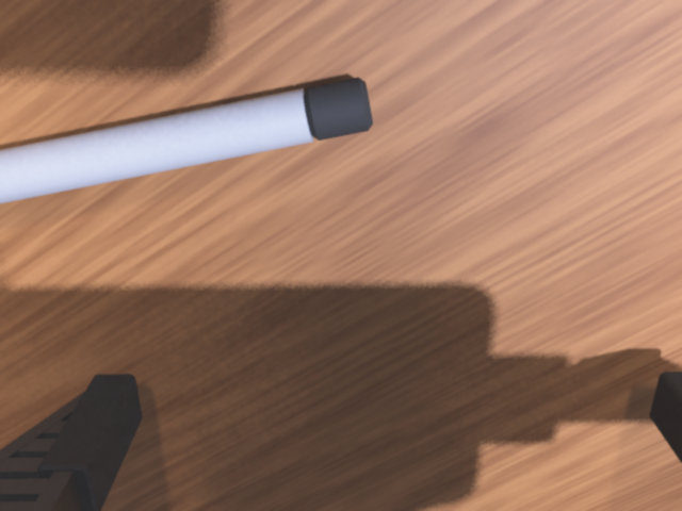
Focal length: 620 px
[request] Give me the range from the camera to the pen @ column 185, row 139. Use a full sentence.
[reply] The depth of the pen @ column 185, row 139 is 101 millimetres.
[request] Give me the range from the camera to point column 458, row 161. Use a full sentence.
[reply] The depth of point column 458, row 161 is 112 millimetres.
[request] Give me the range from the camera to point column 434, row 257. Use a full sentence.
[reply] The depth of point column 434, row 257 is 120 millimetres.
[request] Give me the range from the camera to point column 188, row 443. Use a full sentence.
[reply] The depth of point column 188, row 443 is 138 millimetres.
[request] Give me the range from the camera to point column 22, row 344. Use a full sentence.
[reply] The depth of point column 22, row 344 is 127 millimetres.
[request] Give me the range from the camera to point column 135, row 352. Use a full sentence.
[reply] The depth of point column 135, row 352 is 128 millimetres.
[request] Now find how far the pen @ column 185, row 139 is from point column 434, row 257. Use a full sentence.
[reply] The 3D distance between point column 434, row 257 and the pen @ column 185, row 139 comes to 51 millimetres.
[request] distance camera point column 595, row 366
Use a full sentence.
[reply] The distance between the camera and point column 595, row 366 comes out to 131 millimetres.
